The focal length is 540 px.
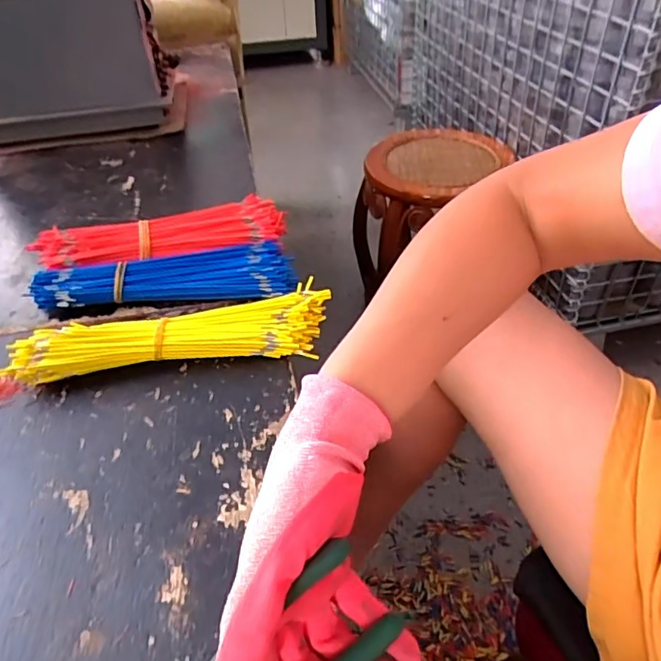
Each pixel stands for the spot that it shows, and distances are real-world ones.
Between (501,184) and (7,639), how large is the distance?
400 mm

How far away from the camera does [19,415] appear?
0.434 metres

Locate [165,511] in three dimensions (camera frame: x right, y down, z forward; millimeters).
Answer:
(-112, 123, 364)

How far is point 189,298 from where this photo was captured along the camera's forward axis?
0.523 m

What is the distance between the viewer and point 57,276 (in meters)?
0.526

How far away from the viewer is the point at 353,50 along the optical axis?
235.0 cm

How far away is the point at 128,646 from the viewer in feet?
0.996

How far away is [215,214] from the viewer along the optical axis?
59.3cm

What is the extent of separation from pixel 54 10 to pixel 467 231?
72.5 cm

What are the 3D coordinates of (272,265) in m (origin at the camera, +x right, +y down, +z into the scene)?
(-0.058, -0.065, 0.539)

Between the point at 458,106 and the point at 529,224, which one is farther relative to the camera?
the point at 458,106

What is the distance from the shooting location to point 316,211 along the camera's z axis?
170.8 centimetres

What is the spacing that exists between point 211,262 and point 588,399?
1.232 feet

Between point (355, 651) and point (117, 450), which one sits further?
point (117, 450)

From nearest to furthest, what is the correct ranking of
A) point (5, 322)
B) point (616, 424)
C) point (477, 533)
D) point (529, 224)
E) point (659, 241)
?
point (659, 241)
point (529, 224)
point (616, 424)
point (5, 322)
point (477, 533)

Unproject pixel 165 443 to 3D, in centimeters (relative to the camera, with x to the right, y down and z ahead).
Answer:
(-12.5, 8.5, 40.6)

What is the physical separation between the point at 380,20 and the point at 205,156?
1.549 meters

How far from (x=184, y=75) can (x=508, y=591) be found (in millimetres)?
1082

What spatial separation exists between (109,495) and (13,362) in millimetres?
152

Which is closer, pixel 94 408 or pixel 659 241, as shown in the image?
pixel 659 241

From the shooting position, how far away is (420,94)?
1653mm

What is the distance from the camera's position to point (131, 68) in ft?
2.652

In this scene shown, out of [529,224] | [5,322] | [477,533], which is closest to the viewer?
[529,224]
